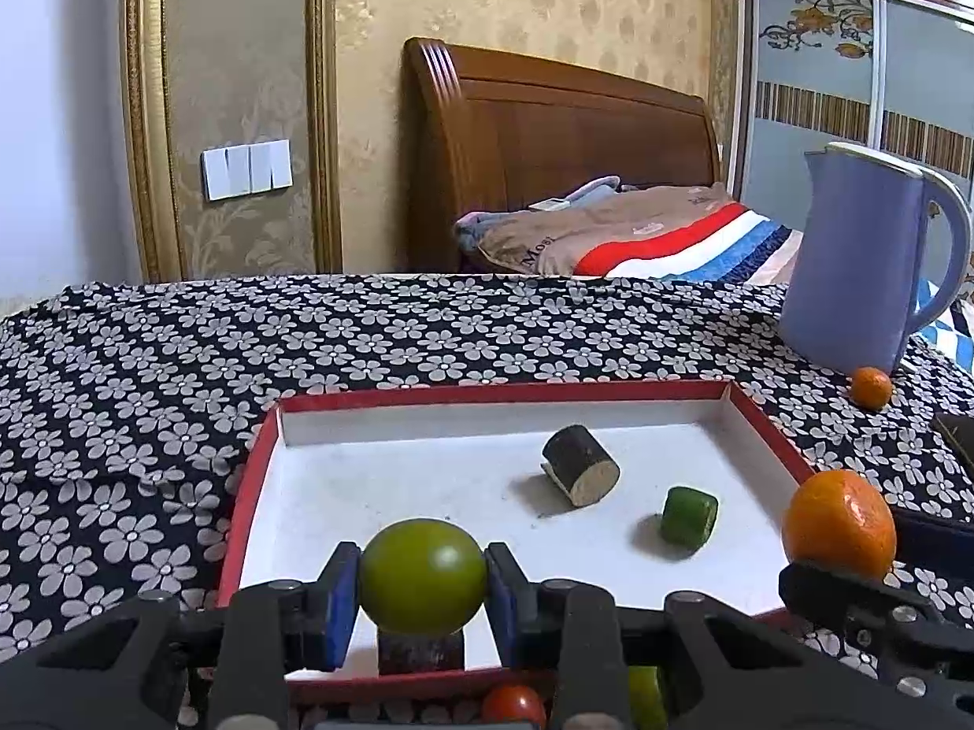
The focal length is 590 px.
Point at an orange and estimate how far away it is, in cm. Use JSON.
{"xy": [836, 522], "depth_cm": 14.2}
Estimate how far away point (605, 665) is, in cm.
7.4
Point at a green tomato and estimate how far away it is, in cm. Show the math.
Location: (425, 575)
Endpoints: (423, 518), (423, 635)
Size in pixels = 635 - 518 = 117 px
True size ≈ 2.9 cm
Distance from the camera = focal length * true size / size in pixels = 590 * 2.9 / 117 = 14.6 cm
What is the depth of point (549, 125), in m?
1.42
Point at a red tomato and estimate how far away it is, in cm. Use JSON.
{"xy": [512, 703], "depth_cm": 20.3}
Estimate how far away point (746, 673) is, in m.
0.06
